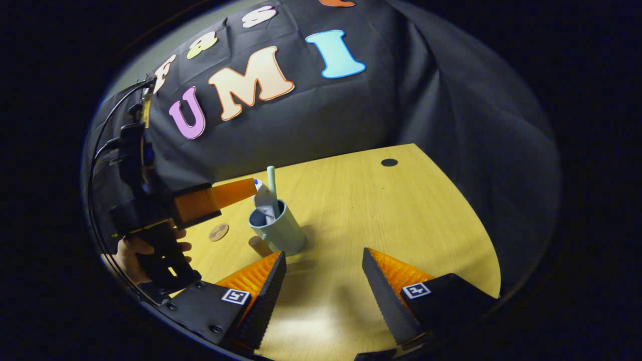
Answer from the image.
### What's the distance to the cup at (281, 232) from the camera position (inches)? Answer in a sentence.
The cup at (281, 232) lies at roughly 9.7 in from the camera.

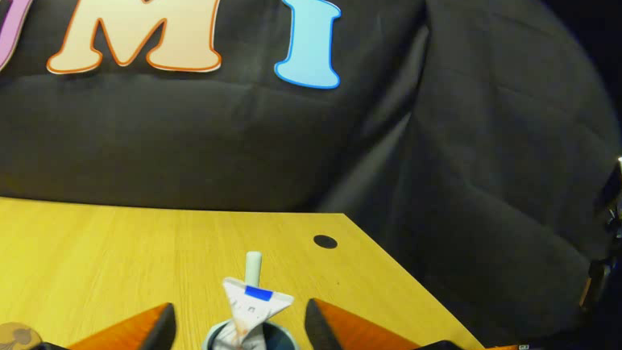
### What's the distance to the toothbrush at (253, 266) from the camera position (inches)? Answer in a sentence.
The toothbrush at (253, 266) lies at roughly 6.7 in from the camera.

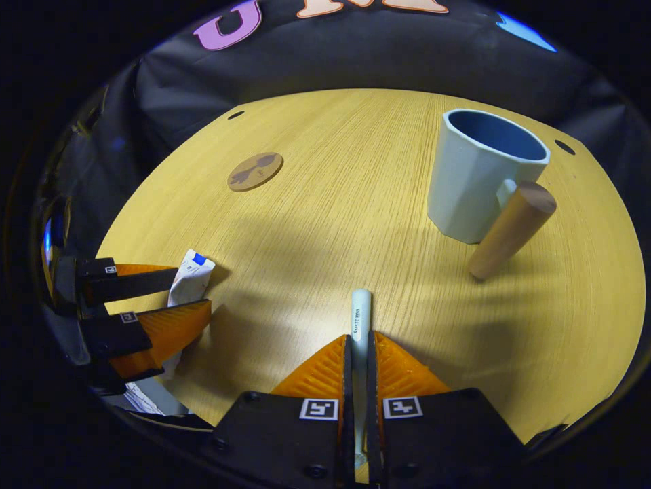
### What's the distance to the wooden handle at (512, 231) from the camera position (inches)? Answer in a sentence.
The wooden handle at (512, 231) lies at roughly 2.9 in from the camera.

